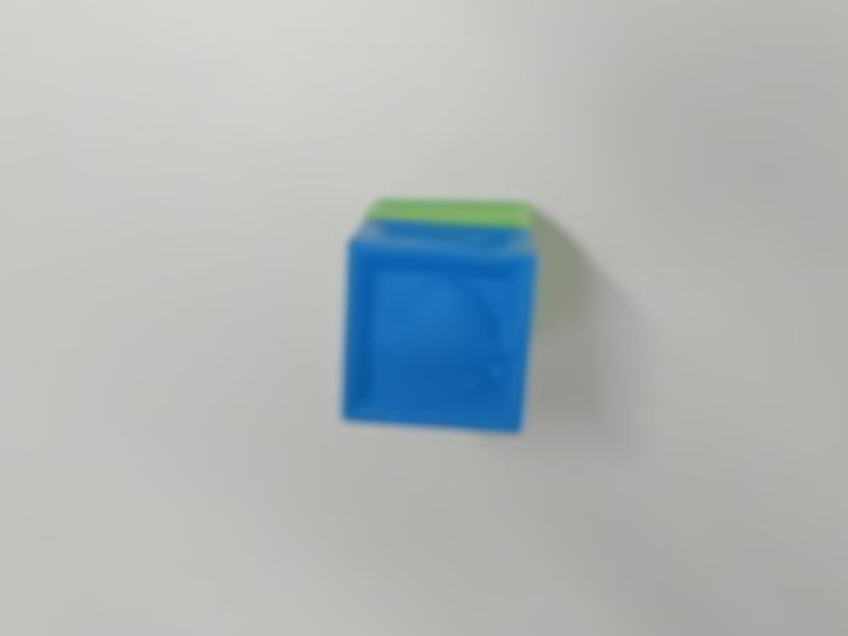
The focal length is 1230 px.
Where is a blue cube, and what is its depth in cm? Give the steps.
Position in the image: (439, 315)
Endpoints: (350, 316), (530, 330)
Apparent size = sqrt((530 - 350)^2 + (330 - 316)^2) = 181 px
Actual size ≈ 5.2 cm
Distance = focal length * actual size / apparent size = 1230 * 5.2 / 181 = 35.3 cm
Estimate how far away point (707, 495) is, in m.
0.484
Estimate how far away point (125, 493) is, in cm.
48.2
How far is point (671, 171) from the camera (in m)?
0.449
